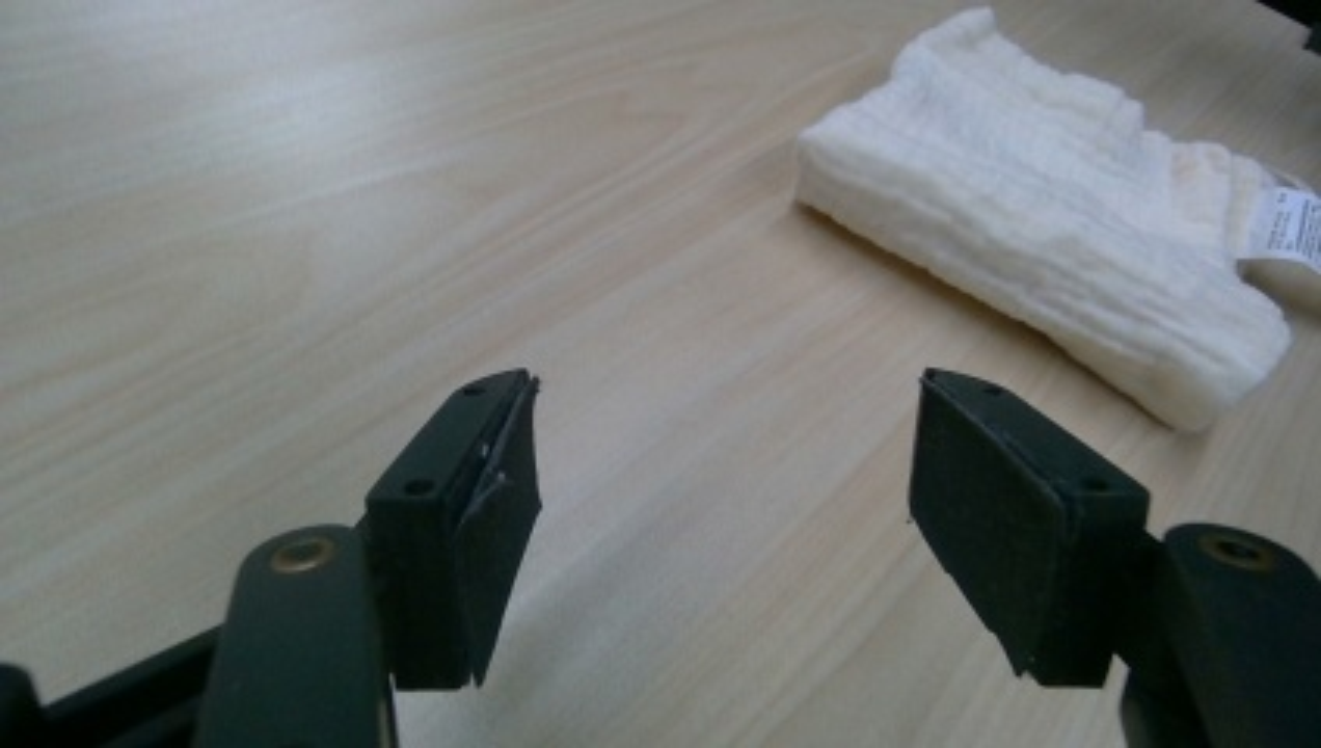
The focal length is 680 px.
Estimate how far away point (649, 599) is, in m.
0.151
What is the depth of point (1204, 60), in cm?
36.5
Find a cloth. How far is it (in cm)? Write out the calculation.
Location: (992, 166)
Edges: (879, 90), (1289, 339)
Span in pixels = sqrt((1289 - 879)**2 + (339 - 90)**2) = 480 px
Real span ~ 14.6 cm
Depth = focal length * real span / span in pixels = 680 * 14.6 / 480 = 20.7 cm
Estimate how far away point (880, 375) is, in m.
0.199
